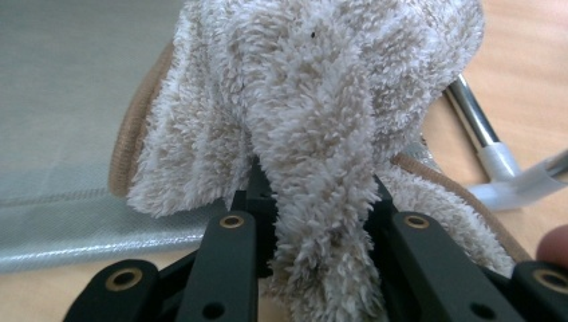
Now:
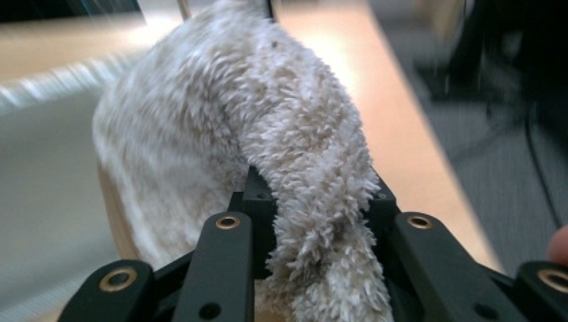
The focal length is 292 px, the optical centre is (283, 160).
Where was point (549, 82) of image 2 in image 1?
out of view
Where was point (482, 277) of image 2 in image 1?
on the gripper
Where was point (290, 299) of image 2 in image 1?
moved
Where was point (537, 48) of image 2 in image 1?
out of view
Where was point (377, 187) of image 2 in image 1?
on the gripper
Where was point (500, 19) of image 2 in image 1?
out of view
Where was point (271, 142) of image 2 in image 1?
moved
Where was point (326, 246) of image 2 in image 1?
moved
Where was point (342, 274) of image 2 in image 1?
moved
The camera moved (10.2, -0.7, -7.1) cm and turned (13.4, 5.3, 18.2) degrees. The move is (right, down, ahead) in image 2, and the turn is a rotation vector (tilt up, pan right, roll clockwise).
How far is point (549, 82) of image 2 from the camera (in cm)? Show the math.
In image 1: out of view, so can't triangulate
Depth by eye ≈ 109.3 cm
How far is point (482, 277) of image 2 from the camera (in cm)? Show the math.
In image 1: it moves with the camera, so can't triangulate
Depth by eye ≈ 5.4 cm
